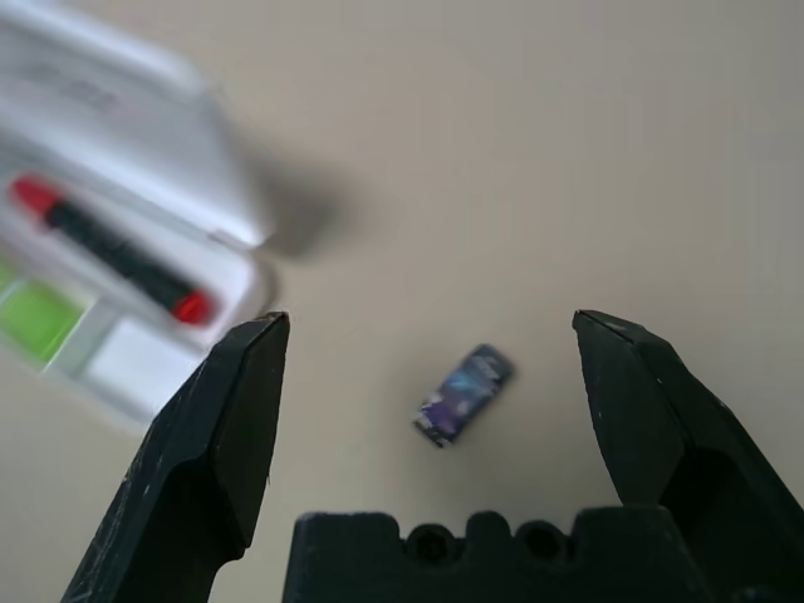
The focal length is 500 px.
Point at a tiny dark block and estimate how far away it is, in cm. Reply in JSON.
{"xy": [464, 396], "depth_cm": 18.7}
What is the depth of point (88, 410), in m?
0.213
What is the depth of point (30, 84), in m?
0.220
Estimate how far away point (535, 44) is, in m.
0.247
